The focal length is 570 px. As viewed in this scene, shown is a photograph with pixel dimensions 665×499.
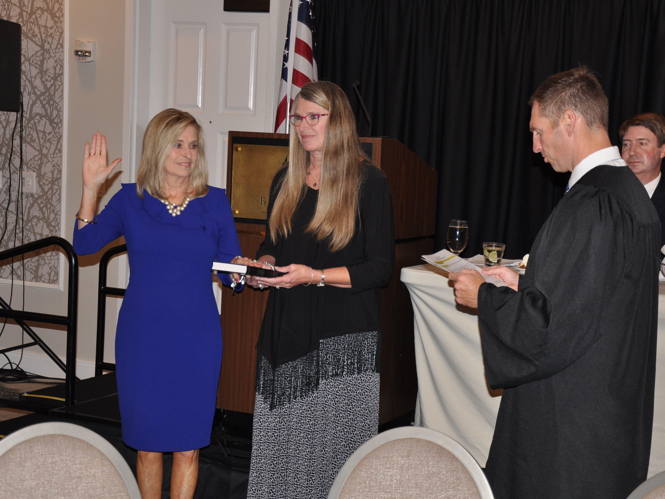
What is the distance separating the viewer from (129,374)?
2077 mm

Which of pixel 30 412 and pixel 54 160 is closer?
pixel 30 412

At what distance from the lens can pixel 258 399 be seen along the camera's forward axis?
2.09 m

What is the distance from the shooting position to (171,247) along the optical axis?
6.87 feet

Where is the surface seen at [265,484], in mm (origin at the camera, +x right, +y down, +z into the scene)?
(-241, 851, 2080)

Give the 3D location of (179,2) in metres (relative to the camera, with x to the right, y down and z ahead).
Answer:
(-1.18, -1.90, 4.42)

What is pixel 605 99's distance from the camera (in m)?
1.44

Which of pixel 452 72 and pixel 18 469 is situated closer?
pixel 18 469

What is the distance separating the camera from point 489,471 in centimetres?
155

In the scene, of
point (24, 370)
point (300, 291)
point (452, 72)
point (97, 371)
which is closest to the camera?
point (300, 291)

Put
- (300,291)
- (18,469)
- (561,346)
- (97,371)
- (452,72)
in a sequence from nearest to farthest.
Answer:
(18,469), (561,346), (300,291), (97,371), (452,72)

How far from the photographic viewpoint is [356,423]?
2085 millimetres

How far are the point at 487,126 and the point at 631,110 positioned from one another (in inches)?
35.8

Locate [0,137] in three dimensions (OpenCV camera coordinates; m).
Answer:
(-2.73, -0.93, 4.77)

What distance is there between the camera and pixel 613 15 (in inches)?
146

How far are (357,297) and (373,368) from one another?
10.8 inches

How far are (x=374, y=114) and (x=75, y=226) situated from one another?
2.73 meters

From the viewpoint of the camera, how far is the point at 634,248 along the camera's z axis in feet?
4.35

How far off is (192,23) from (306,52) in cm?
111

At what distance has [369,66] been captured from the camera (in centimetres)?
428

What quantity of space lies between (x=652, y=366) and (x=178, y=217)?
5.30 ft

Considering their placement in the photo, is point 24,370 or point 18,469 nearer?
point 18,469

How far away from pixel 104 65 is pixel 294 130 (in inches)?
114
